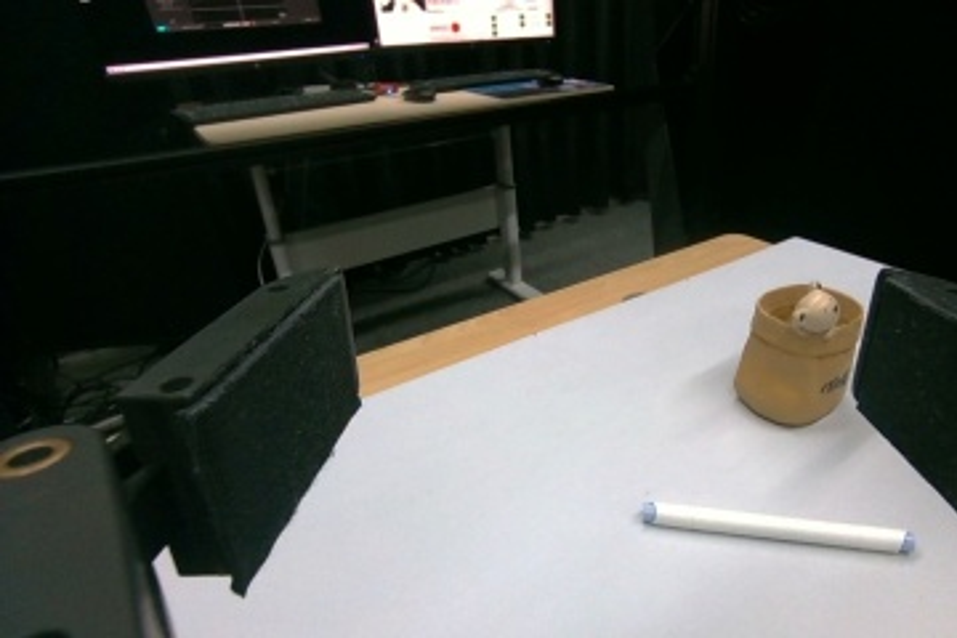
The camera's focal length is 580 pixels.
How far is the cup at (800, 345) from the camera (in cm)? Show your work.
True size ≈ 10.4 cm
Opposite edges: (776, 423), (820, 284)
Size in the image = sqrt((820 - 776)^2 + (423 - 284)^2) = 146 px
Distance = focal length * true size / size in the image = 580 * 10.4 / 146 = 41.3 cm
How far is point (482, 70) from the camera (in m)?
2.277
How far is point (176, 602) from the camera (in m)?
0.305
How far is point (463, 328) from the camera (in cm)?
59.9
